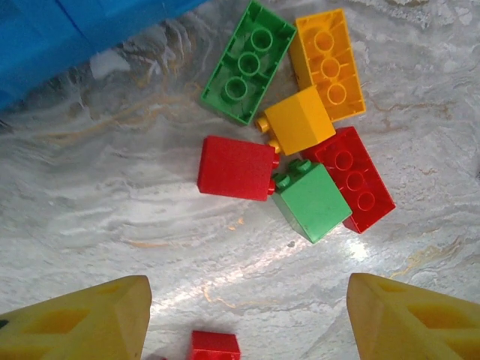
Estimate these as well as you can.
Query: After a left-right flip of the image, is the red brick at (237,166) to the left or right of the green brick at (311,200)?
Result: right
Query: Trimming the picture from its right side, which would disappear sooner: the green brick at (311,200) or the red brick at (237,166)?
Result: the green brick
